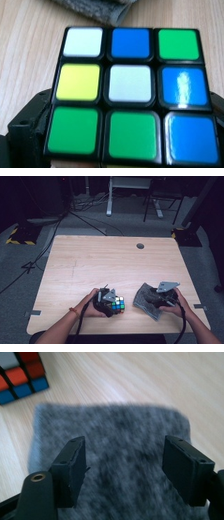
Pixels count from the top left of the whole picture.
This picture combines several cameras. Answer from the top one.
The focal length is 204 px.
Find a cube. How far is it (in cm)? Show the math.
Location: (131, 88)
Opposite edges: (49, 105), (211, 108)
Size in the image = sqrt((211 - 49)^2 + (108 - 105)^2) = 162 px
Real size ≈ 5.6 cm
Depth = focal length * real size / size in the image = 204 * 5.6 / 162 = 7.1 cm
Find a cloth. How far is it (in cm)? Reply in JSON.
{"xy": [98, 4], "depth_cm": 14.4}
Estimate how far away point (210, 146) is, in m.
0.06
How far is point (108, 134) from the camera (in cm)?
6.7
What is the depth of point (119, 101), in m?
0.07
